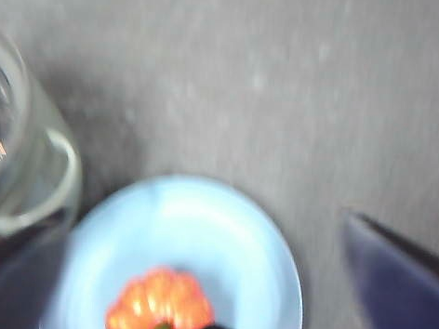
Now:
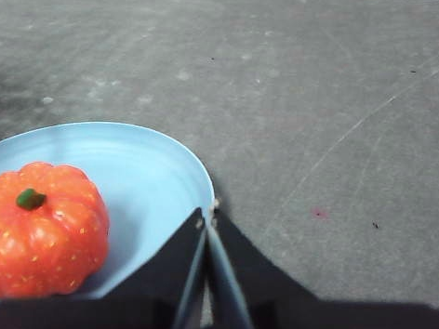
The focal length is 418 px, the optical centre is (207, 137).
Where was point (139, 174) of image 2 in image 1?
[229, 235]
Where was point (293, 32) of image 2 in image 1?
[378, 9]
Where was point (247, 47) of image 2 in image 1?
[326, 37]
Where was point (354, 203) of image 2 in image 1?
hidden
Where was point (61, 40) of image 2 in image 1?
[126, 9]
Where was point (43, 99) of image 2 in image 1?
[125, 114]
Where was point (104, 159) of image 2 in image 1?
[196, 213]
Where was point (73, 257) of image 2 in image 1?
out of view
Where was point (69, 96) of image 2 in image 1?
[149, 109]
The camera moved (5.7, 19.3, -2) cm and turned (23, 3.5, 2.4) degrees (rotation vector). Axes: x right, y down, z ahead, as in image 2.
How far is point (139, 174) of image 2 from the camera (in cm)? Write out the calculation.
In image 1: (229, 235)
Lens distortion: small
With the camera's turn undone = (229, 235) rotated by (-23, -3.5, -2.4) degrees = (214, 442)
Parallax in y = 442 − 174 = 268 px
Pixels from centre = 442 − 137 = 305 px
Depth = (focal length × move down − pixels from centre × move ahead) / parallax = (418 × 19.3 − 305 × (-2)) / 268 = (8067.4 − (-610)) / 268 = 8677.4 / 268 = 32.4 cm
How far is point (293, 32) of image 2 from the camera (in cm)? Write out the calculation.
In image 1: (378, 9)
Lens distortion: small
With the camera's turn undone = (378, 9) rotated by (-23, -3.5, -2.4) degrees = (341, 176)
Parallax in y = 176 − 32 = 144 px
Pixels from centre = 176 − 137 = 39 px
Depth = (focal length × move down − pixels from centre × move ahead) / parallax = (418 × 19.3 − 39 × (-2)) / 144 = (8067.4 − (-78)) / 144 = 8145.4 / 144 = 56.6 cm
